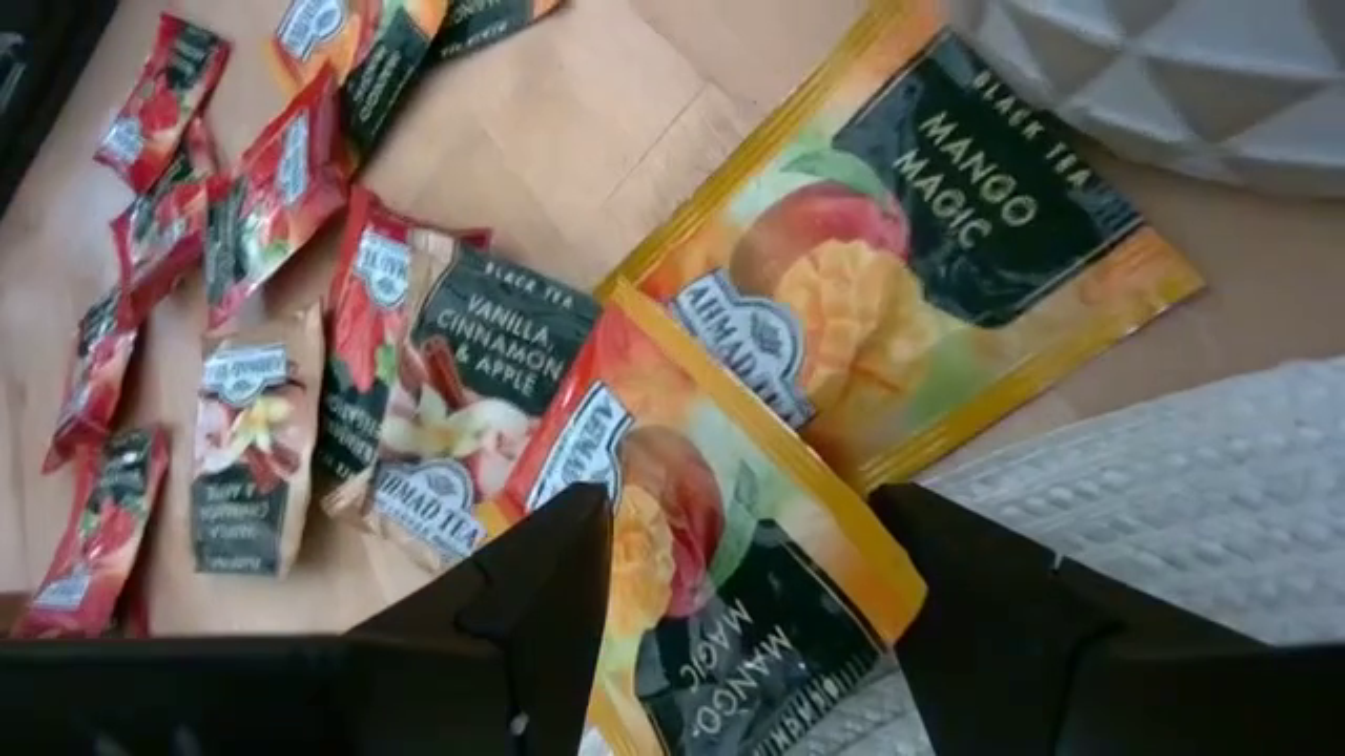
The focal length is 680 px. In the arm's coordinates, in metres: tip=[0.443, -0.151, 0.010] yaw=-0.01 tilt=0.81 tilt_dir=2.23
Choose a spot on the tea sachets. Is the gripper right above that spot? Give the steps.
Tea sachets: pixel (629, 421)
Going straight down, the gripper lands at: (741, 496)
Gap right in the image: about -0.019 m
Gap up in the image: about 0.013 m
Image right, in the arm's axes = (cos(yaw), sin(yaw)) = (cos(-0.01), sin(-0.01)) = (1.000, -0.010)
Image up, in the arm's axes = (-sin(yaw), cos(yaw)) = (0.010, 1.000)
Move = gap right * image right + gap up * image up = -0.019 * (1.000, -0.010) + 0.013 * (0.010, 1.000) = (-0.019, 0.013) m
New position = tip + move = (0.443, -0.151) + (-0.019, 0.013) = (0.424, -0.138) m
Length of the move = sqrt((-0.019)^2 + 0.013^2) = 0.023 m
Lined up (within 0.02 m)? 0.023 >= 0.02, so no
